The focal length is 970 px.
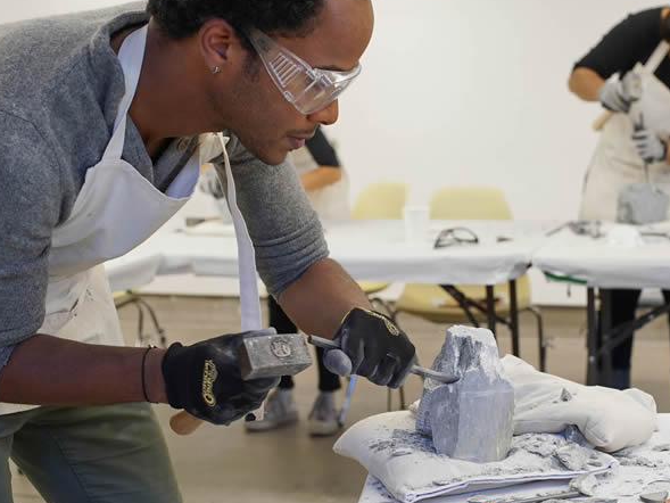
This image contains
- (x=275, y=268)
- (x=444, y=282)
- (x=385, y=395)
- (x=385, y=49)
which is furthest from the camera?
(x=385, y=49)

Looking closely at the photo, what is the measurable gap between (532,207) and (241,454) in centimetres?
262

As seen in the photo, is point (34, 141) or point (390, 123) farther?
point (390, 123)

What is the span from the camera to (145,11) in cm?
135

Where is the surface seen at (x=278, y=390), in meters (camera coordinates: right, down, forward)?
(-0.22, 0.55, 3.86)

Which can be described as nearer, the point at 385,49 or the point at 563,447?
the point at 563,447

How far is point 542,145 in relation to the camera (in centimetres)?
547

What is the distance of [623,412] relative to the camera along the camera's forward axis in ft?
4.50

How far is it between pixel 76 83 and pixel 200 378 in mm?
401

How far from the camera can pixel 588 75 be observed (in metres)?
3.64

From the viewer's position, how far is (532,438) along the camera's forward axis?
1.42m

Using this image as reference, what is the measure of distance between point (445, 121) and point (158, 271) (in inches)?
109

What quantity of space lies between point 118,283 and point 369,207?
159 centimetres

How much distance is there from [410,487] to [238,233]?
499mm

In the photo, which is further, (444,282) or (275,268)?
(444,282)

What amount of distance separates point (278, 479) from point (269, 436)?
17.9 inches

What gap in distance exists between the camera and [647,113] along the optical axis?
11.7ft

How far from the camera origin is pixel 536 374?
152cm

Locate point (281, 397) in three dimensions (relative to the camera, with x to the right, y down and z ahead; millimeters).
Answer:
(-216, 594, 3939)

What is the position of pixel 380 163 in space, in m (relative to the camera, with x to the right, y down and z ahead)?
(0.27, -0.52, 5.76)

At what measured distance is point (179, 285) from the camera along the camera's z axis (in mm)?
6340

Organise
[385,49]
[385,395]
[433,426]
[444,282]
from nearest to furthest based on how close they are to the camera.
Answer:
[433,426]
[444,282]
[385,395]
[385,49]

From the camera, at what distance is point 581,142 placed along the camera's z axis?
5.41m
